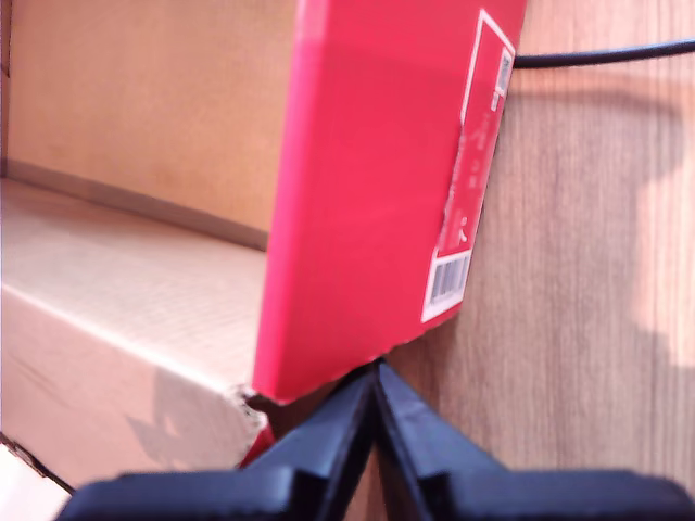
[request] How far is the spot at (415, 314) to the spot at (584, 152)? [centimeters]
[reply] around 8.2 centimeters
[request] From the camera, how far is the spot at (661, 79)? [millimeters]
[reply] around 153 millimeters
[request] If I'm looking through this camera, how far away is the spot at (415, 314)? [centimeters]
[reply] around 14.1 centimeters
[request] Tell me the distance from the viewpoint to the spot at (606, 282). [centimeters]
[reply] around 16.4 centimeters
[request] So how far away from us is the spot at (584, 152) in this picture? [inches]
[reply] around 6.5 inches
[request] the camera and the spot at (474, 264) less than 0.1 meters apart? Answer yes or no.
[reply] no
